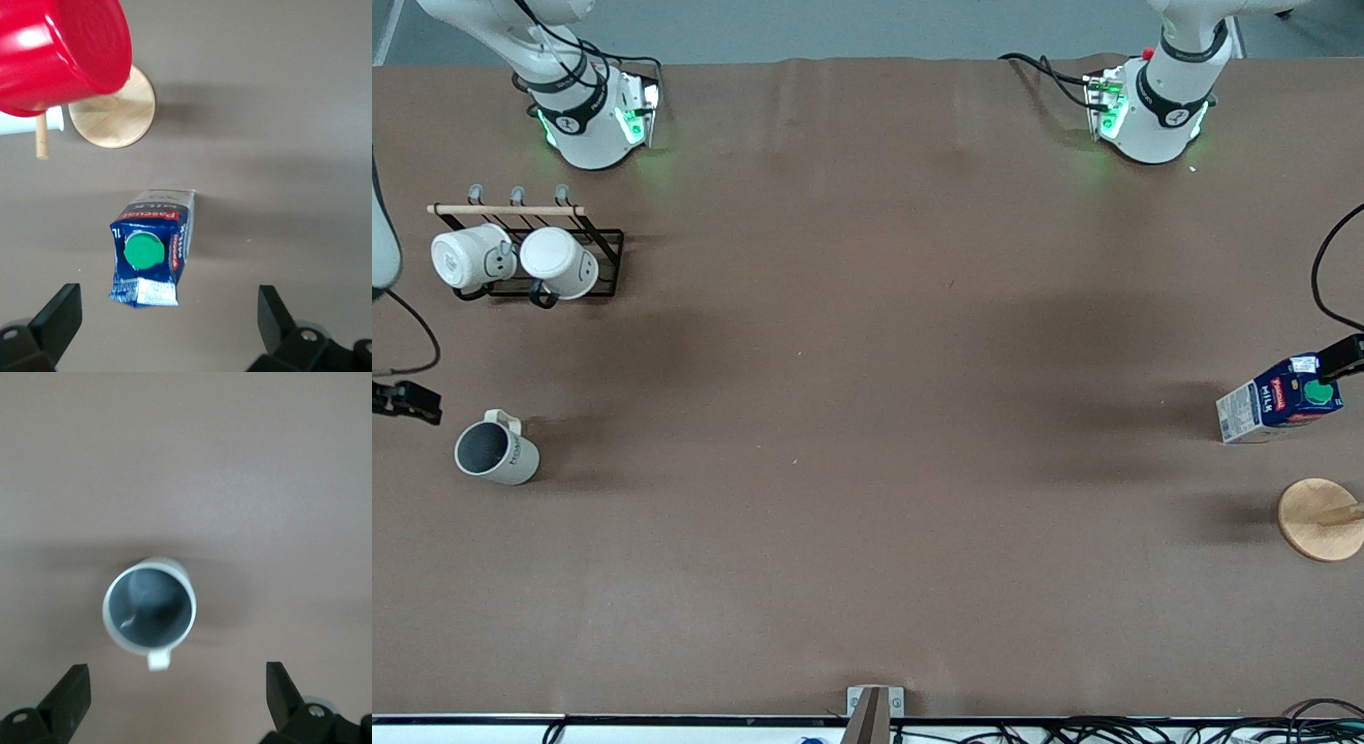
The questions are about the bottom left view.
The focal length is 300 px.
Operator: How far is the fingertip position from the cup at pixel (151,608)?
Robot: 20.0cm.
